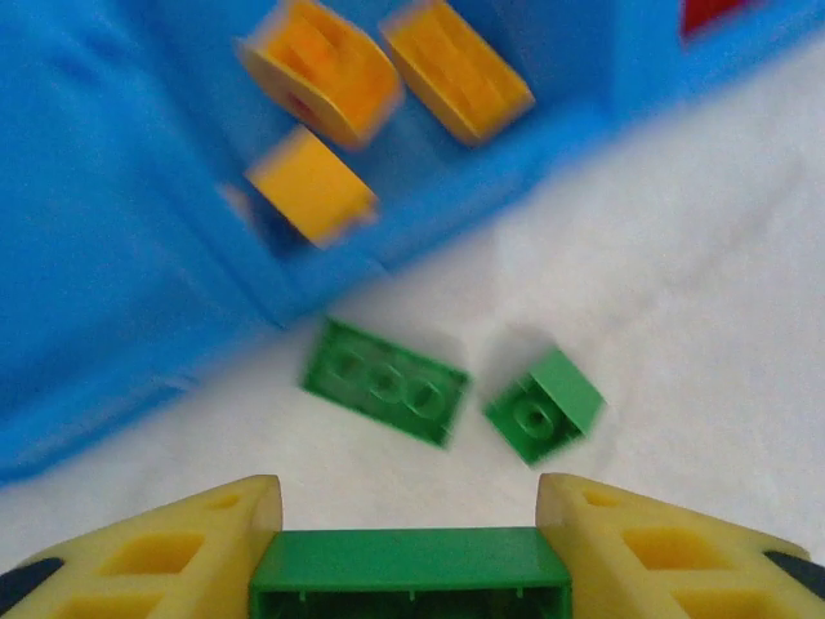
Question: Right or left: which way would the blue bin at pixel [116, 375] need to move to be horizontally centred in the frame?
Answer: Right.

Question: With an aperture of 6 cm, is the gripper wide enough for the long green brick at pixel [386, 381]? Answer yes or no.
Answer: Yes.

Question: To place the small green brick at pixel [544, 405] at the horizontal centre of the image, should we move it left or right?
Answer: Left.

